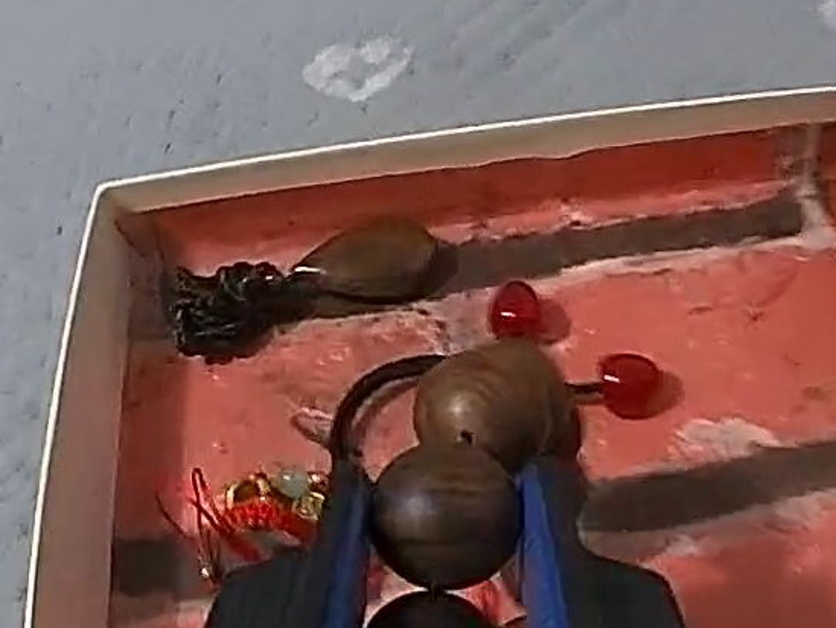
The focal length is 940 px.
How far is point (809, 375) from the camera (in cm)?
22.8
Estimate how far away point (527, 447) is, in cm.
12.6
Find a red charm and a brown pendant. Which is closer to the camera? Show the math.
Red charm: at (521, 302), depth ≈ 23.9 cm
Brown pendant: at (445, 502), depth ≈ 11.4 cm
Comparison: 11.4 < 23.9
Answer: brown pendant
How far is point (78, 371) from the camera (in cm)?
21.5
